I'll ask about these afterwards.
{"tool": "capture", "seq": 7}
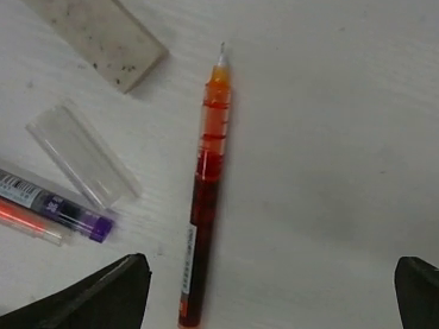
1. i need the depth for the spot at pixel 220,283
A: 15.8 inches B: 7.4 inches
B
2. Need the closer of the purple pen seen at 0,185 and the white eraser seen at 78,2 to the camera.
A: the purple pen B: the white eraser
B
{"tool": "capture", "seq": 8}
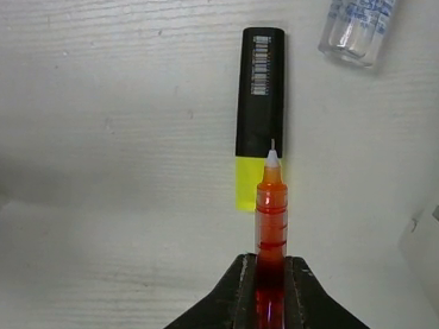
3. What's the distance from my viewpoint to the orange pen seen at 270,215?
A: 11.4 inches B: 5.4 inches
B
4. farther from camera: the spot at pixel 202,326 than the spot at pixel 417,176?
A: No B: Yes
A
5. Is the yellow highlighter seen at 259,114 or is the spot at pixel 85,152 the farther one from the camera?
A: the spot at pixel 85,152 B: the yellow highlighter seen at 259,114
A
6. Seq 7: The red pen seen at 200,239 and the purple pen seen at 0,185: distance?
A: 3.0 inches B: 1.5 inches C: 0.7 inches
A
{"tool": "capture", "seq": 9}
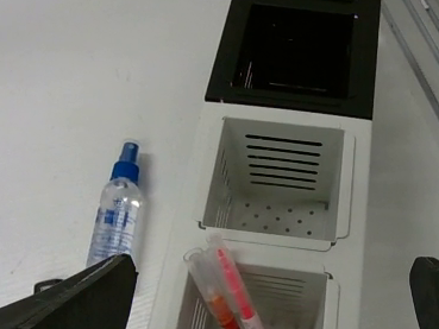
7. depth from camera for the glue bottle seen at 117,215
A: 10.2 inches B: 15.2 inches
B
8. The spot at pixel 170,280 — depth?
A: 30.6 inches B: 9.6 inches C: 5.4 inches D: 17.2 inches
B
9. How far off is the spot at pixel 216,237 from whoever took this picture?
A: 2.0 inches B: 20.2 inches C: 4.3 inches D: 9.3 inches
D
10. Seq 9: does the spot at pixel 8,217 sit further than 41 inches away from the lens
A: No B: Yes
A
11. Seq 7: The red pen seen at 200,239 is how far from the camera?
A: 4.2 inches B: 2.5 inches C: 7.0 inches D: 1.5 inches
C
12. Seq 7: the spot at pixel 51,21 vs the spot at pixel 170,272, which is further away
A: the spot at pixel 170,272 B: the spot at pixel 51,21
A
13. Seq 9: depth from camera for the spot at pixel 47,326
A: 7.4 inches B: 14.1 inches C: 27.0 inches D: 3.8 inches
D
